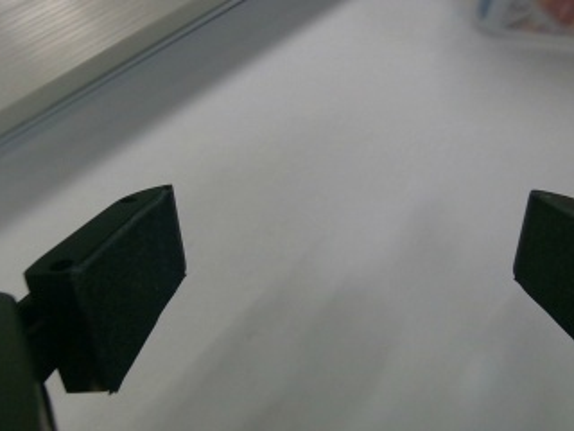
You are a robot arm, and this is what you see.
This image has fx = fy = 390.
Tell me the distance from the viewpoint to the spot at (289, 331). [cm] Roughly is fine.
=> 13 cm.
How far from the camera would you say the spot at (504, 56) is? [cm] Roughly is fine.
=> 19 cm or so.
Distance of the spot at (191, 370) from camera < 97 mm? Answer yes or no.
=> no
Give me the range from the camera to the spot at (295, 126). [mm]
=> Looks like 175 mm.
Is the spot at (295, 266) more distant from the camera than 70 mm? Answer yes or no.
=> yes
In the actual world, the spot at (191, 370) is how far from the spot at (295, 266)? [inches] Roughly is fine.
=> Estimated: 2 in.
